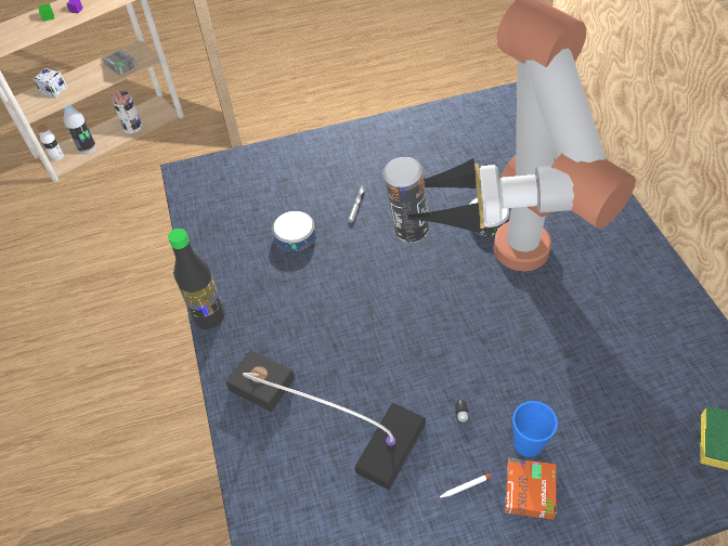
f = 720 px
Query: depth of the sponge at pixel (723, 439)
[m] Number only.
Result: 1.12
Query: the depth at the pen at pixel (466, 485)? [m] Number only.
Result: 1.12
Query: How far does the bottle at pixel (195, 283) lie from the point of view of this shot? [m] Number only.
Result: 1.23
